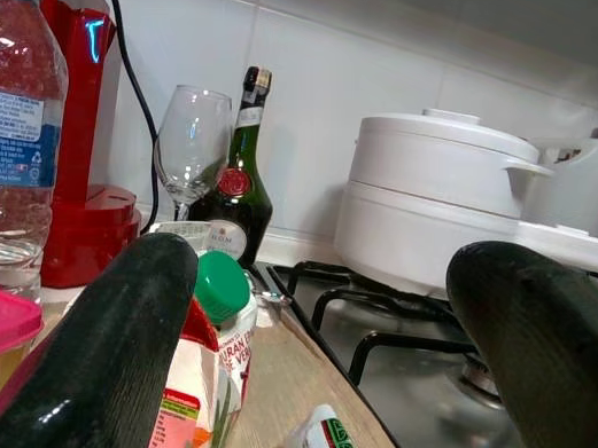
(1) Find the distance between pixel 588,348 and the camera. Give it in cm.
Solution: About 6.4 centimeters
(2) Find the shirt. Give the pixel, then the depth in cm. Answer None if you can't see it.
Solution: None
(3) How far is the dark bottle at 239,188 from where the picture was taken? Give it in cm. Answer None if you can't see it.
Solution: About 51.4 centimeters
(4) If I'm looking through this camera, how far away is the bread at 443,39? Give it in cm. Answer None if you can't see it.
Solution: None
